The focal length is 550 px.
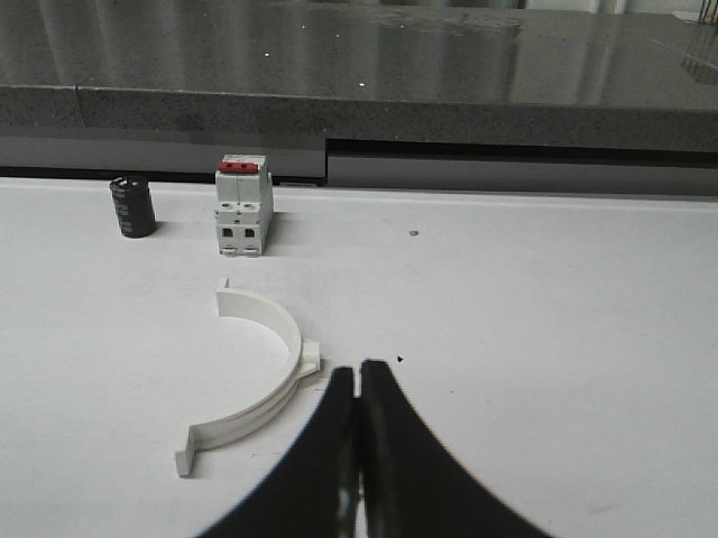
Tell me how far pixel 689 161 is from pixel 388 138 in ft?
1.000

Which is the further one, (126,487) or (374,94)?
(374,94)

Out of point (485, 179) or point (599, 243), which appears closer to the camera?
point (599, 243)

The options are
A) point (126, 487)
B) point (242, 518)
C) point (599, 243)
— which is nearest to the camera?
point (242, 518)

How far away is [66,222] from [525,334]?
0.405 m

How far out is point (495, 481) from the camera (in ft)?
0.942

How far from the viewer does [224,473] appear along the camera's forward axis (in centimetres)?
28.7

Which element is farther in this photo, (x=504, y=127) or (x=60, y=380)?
(x=504, y=127)

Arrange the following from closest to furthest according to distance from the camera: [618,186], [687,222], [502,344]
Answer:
[502,344] < [687,222] < [618,186]

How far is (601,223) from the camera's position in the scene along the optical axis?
532 mm

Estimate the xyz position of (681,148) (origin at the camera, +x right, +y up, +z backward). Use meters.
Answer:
(0.311, 0.103, -0.532)

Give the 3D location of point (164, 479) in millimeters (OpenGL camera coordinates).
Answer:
(-97, -114, -283)

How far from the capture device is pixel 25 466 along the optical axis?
0.940ft

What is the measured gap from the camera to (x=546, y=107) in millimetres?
515

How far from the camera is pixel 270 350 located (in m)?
0.368

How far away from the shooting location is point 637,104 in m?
0.525

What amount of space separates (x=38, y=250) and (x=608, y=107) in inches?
20.39

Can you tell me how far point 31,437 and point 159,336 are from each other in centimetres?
9.6

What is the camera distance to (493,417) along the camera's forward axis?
323 mm

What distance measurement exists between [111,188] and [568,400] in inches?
15.05

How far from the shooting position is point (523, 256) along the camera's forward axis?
1.563ft

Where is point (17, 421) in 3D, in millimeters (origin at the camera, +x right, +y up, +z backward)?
(-189, -93, -311)

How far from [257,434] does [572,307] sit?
25.0cm
